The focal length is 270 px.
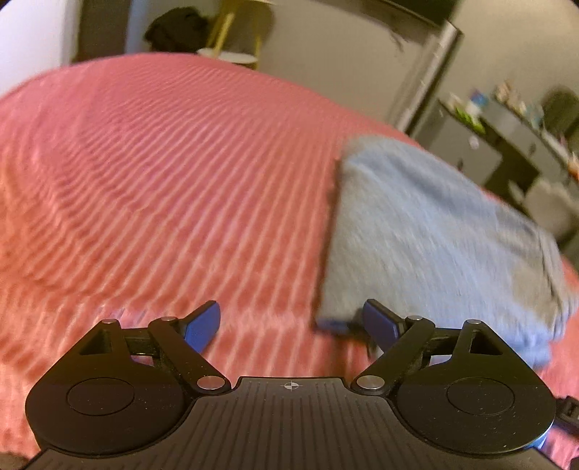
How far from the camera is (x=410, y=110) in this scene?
1316 mm

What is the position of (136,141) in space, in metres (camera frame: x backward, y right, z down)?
(-0.252, -0.168, -0.108)

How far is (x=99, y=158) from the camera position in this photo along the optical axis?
0.221 metres

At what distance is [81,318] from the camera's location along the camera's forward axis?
12.9 centimetres

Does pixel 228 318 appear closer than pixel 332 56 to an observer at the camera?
Yes

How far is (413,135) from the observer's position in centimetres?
141.8

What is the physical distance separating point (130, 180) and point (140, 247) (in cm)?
8.0

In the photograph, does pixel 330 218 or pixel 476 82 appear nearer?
pixel 330 218

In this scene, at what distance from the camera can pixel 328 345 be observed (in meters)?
0.179

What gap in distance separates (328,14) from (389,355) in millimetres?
1929

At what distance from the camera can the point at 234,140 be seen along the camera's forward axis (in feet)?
0.996

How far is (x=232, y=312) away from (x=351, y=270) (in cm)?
8.5

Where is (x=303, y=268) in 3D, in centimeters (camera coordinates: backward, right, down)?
(-21.7, 1.2, 2.4)

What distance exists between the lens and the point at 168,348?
76 mm

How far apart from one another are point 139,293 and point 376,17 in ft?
6.208

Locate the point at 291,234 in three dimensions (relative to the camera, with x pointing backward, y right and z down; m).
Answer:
(-0.237, 0.003, -0.005)

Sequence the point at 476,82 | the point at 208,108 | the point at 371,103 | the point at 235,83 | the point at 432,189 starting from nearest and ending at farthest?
the point at 432,189 → the point at 208,108 → the point at 235,83 → the point at 476,82 → the point at 371,103

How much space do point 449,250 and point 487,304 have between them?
0.060 metres

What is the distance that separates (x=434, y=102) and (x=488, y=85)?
0.438 metres

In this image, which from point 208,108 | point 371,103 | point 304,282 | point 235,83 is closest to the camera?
point 304,282

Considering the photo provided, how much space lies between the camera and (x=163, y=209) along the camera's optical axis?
0.690 feet

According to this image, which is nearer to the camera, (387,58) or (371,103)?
(387,58)

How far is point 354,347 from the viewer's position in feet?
0.593
